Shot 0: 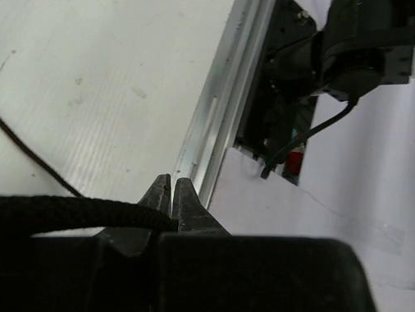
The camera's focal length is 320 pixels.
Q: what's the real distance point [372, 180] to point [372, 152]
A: Approximately 4.2 cm.
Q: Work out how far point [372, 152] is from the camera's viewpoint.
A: Approximately 50.2 cm.
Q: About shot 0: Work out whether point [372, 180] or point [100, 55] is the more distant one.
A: Point [372, 180].
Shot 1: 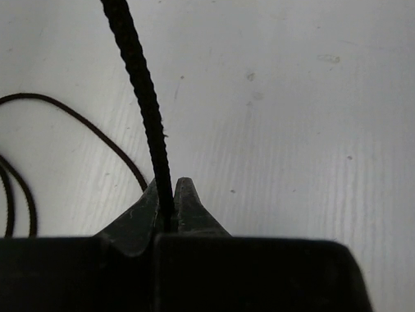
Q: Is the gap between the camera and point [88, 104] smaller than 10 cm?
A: Nope.
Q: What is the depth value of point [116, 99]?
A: Approximately 23.2 cm.
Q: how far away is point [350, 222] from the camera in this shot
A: Approximately 18.5 cm.
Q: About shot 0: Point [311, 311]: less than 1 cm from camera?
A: Nope.
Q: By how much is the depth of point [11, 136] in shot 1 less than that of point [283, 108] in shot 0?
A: 13.6 cm.
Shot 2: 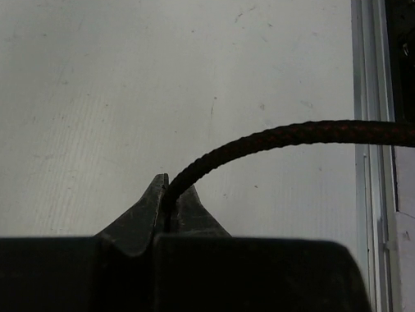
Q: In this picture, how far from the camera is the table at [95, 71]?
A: Approximately 27.0 cm.
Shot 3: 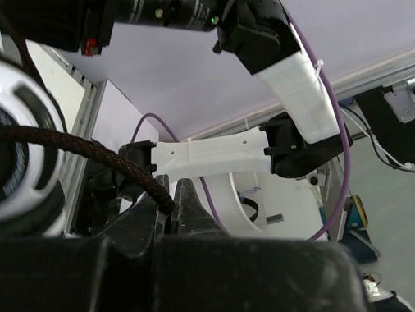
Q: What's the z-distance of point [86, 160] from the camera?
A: Approximately 60.9 cm.
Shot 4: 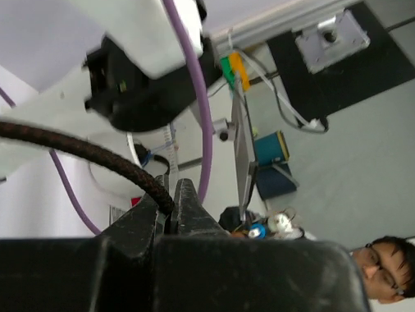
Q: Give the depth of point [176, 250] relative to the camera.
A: Approximately 3.4 cm.
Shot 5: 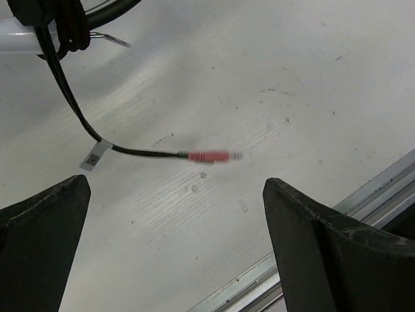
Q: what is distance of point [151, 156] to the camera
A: Approximately 29.4 cm.
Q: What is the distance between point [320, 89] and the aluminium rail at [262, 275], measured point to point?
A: Approximately 19.8 cm.
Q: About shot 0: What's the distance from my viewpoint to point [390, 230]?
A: Approximately 52.3 cm.
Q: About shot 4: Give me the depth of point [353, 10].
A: Approximately 71.3 cm.
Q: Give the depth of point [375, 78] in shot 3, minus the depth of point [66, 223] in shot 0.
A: 73.4 cm.
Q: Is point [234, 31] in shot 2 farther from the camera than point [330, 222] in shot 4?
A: Nope.
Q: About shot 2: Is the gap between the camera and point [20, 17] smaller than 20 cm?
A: Nope.
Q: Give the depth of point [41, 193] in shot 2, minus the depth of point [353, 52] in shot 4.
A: -43.9 cm.
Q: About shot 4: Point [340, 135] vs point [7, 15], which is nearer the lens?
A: Point [7, 15].
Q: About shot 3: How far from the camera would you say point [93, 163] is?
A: Approximately 61.6 cm.
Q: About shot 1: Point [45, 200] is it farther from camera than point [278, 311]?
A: Yep.
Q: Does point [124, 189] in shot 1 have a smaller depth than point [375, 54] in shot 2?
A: Yep.
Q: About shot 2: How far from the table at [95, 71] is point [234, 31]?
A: Approximately 14.9 cm.
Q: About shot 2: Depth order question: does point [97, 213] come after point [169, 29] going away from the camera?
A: Nope.
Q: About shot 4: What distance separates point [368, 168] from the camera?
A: Approximately 232.6 cm.
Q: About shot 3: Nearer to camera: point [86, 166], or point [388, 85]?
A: Point [86, 166].
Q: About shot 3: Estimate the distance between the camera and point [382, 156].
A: Approximately 74.7 cm.
